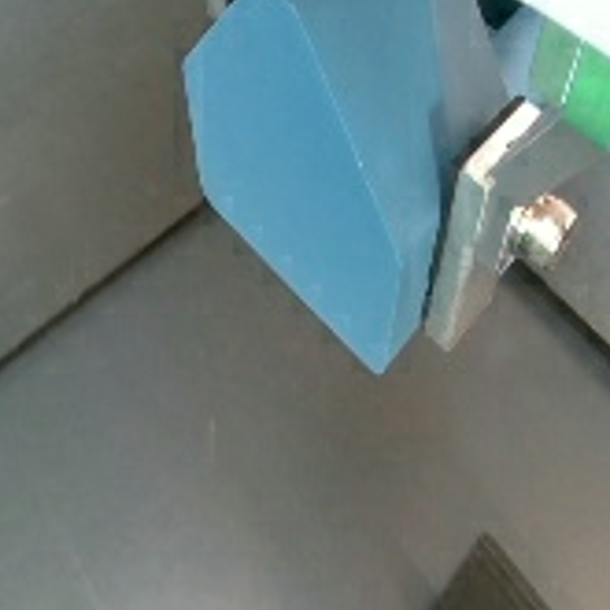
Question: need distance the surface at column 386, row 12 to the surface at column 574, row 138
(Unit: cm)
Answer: 4.1 centimetres

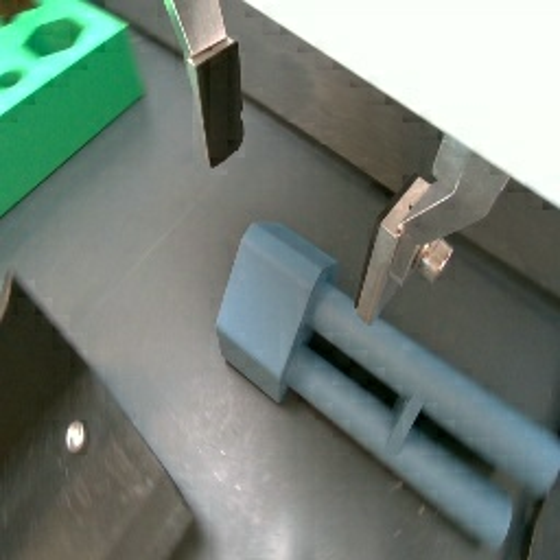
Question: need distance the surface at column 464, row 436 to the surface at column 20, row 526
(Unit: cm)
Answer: 21.0 centimetres

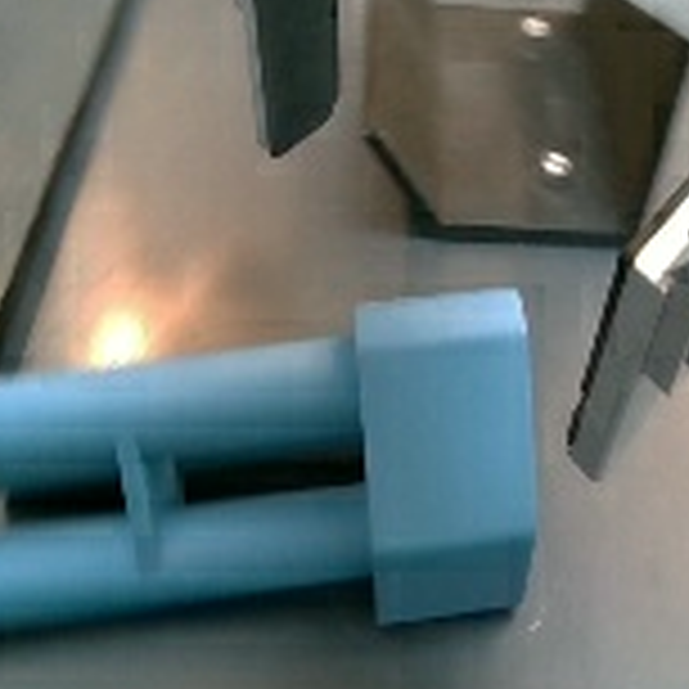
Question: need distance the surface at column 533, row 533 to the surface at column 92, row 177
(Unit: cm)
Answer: 21.0 centimetres

